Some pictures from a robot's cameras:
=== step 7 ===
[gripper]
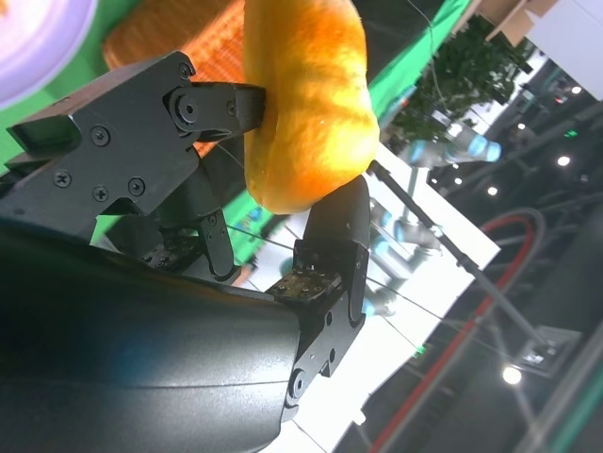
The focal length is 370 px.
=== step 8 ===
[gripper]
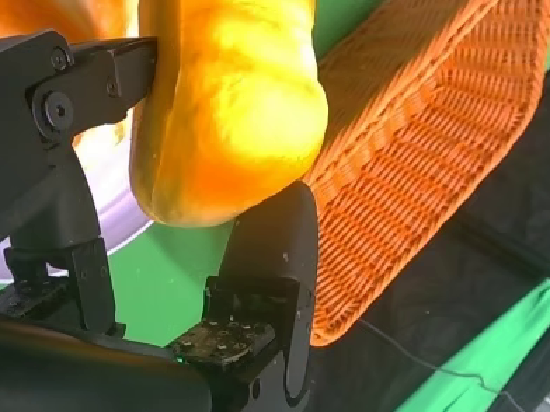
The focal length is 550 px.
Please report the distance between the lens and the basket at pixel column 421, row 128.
0.52 m.

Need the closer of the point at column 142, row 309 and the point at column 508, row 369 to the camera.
The point at column 142, row 309.

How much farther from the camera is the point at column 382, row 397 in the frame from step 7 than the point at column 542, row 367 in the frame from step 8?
3.01 m.

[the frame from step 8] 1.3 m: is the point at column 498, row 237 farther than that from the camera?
No.

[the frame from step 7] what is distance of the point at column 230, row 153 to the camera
0.94 m.

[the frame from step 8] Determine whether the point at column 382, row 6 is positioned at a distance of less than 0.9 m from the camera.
Yes.

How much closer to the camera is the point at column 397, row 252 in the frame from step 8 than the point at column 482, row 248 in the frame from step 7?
1.59 m.

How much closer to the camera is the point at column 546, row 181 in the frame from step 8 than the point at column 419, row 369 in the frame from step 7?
3.23 m.

